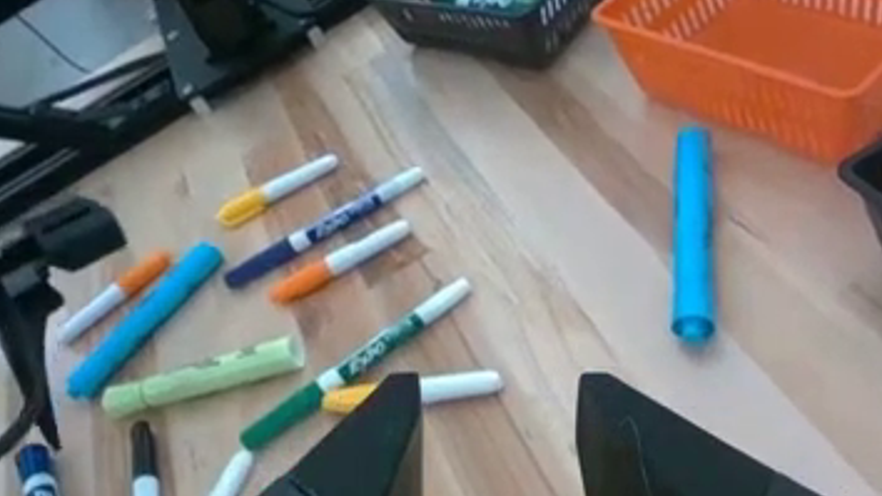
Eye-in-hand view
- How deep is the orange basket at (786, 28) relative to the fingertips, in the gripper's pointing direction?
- 14.3in
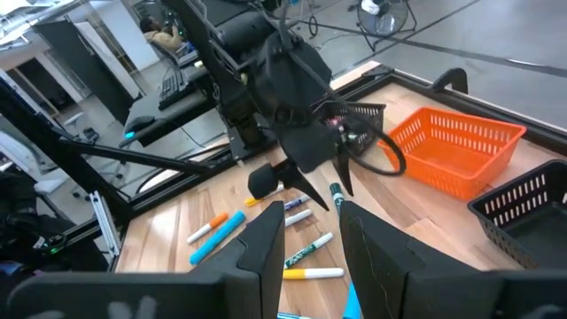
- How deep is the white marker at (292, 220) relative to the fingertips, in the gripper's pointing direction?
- 12.1in
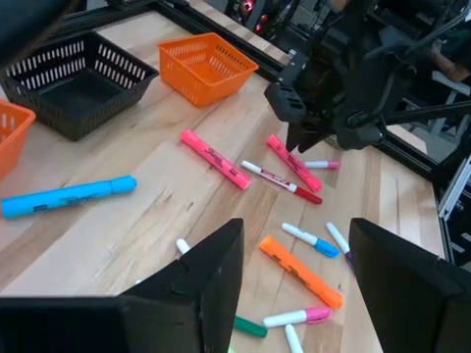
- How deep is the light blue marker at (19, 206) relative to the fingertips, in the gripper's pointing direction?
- 6.3in
